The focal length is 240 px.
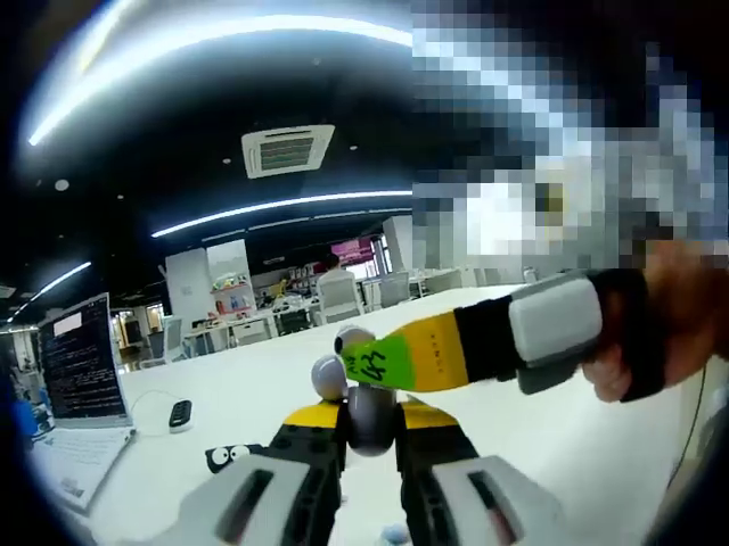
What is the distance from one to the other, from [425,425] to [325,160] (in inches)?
133.59

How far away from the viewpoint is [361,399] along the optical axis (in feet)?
0.33

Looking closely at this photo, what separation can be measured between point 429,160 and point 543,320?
13.753ft

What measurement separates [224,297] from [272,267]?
1827 mm

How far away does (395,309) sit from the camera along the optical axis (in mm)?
1091

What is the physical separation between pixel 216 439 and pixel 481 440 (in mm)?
340

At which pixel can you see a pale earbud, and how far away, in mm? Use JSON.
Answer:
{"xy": [353, 337], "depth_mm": 103}

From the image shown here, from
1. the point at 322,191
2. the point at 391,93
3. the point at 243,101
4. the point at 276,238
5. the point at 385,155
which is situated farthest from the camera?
the point at 276,238

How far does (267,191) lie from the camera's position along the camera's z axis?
3228 millimetres

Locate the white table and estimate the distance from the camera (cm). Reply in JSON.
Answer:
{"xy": [262, 377], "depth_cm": 50.9}

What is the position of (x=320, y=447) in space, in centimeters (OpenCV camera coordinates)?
(-1.6, 5.3, 6.7)

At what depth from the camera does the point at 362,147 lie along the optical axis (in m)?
2.78

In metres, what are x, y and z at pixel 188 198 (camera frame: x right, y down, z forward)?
(-2.521, -1.261, 2.469)

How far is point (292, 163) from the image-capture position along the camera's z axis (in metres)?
2.46

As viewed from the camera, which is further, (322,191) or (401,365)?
(322,191)

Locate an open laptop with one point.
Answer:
(78, 381)

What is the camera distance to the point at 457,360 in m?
0.07

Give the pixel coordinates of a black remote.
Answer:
(179,413)

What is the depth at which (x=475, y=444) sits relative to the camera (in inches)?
7.06

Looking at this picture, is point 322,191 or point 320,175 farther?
point 322,191

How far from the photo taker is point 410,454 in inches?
2.49

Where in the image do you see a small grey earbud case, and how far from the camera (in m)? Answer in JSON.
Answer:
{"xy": [371, 412], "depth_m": 0.096}
